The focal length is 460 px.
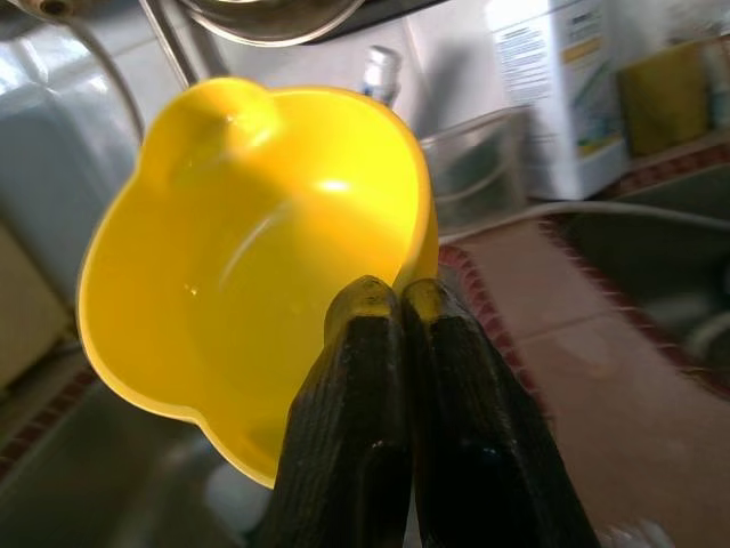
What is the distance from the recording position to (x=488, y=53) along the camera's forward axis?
18.42 inches

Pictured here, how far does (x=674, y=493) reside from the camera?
0.546 feet

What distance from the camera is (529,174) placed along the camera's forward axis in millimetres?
446

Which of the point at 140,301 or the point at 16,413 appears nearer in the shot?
the point at 140,301

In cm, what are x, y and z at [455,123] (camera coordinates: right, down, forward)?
(10.0, -15.7, 49.6)

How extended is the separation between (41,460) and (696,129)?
2.280 feet

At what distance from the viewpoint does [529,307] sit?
0.999 ft

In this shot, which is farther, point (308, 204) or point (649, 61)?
point (649, 61)

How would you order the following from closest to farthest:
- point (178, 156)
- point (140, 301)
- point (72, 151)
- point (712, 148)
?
point (140, 301) < point (178, 156) < point (712, 148) < point (72, 151)

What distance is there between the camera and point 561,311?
0.288 metres

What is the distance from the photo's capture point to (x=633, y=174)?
1.450 feet

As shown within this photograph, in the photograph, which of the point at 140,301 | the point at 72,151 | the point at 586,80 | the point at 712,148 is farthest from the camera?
the point at 72,151

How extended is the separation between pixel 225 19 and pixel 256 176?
308 millimetres

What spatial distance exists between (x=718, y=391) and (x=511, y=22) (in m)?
0.332

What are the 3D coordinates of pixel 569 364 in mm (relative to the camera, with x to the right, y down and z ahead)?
(110, 52, 244)

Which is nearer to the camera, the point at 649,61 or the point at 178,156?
the point at 178,156

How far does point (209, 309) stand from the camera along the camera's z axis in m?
0.181

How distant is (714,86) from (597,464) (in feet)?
1.474

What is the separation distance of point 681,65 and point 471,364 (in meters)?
0.521

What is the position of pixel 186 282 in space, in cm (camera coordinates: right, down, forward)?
(-7.1, 0.6, 18.1)

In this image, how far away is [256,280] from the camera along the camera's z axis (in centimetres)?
18.6

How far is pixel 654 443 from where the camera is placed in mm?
186

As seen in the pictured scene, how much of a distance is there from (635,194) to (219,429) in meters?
0.449
